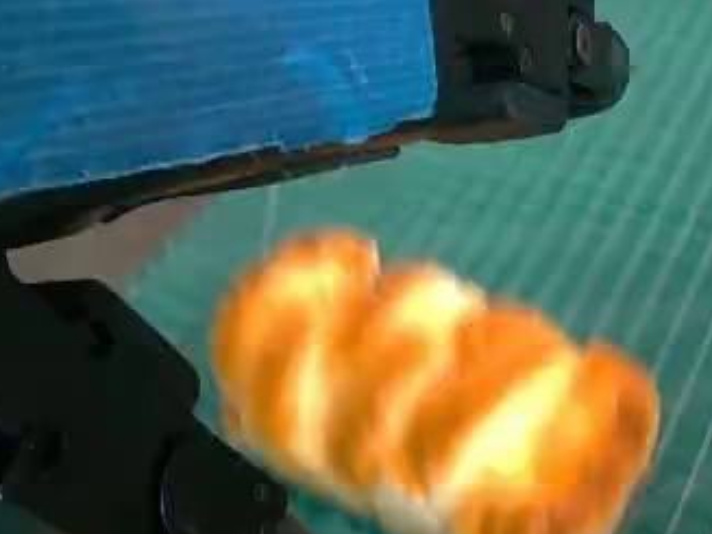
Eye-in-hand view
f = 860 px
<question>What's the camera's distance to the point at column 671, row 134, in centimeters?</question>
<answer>27.2 cm</answer>
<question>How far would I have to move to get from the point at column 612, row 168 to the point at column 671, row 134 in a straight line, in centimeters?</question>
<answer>2.5 cm</answer>
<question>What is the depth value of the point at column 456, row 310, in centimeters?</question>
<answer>19.7 cm</answer>
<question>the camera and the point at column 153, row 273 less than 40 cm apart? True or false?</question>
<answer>true</answer>
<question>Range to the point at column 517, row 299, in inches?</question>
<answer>9.5 in</answer>
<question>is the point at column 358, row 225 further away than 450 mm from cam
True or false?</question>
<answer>false</answer>
